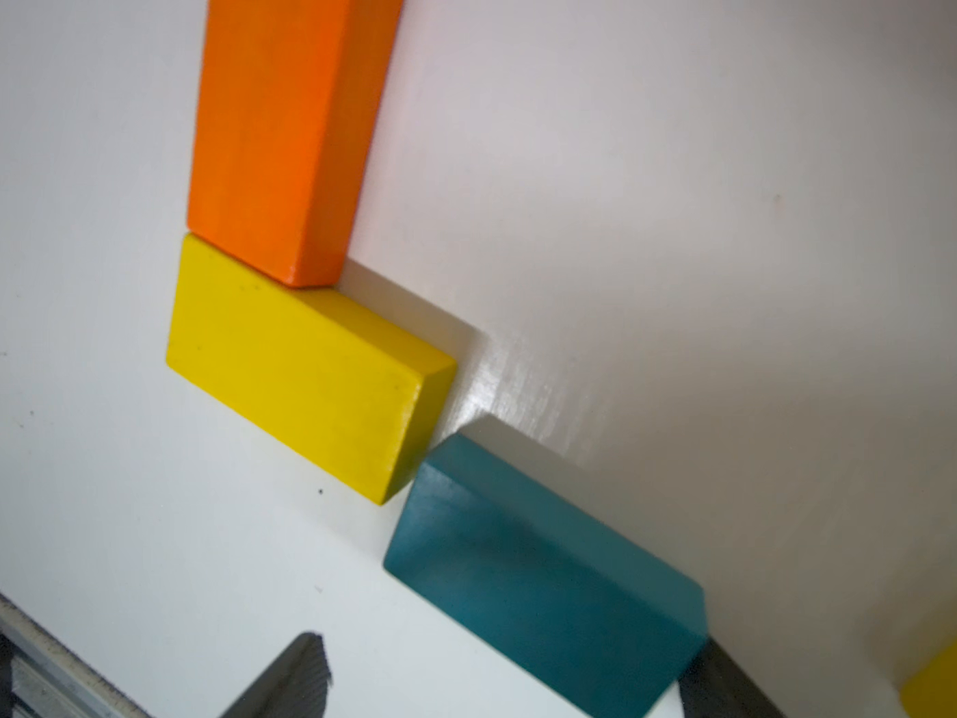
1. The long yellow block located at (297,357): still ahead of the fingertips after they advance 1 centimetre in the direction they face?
yep
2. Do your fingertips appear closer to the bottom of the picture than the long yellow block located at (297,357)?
yep
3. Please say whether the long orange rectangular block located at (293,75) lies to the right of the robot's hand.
nope
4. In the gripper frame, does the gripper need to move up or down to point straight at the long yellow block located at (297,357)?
up
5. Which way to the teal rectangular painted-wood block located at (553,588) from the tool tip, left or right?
right
